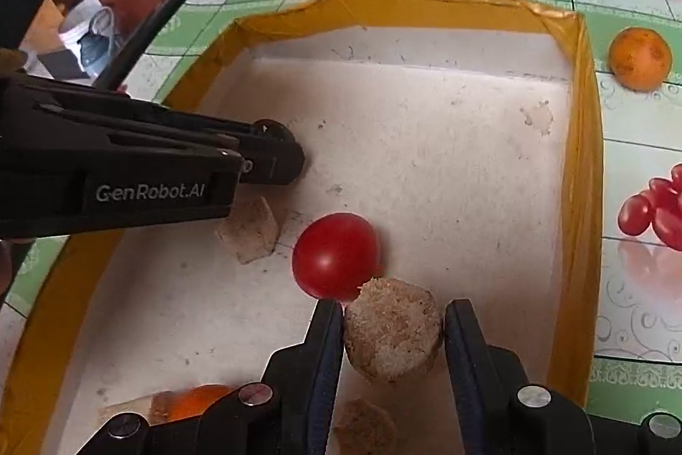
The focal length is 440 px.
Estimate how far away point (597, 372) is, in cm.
13.0
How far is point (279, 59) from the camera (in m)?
0.240
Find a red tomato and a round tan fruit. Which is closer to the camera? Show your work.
Red tomato: pixel (336, 254), depth ≈ 14.4 cm
Round tan fruit: pixel (392, 329), depth ≈ 11.1 cm
Compare the depths: 11.1 < 14.4
Answer: round tan fruit
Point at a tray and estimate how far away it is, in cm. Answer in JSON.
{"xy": [585, 150], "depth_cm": 13.3}
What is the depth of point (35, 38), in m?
1.533
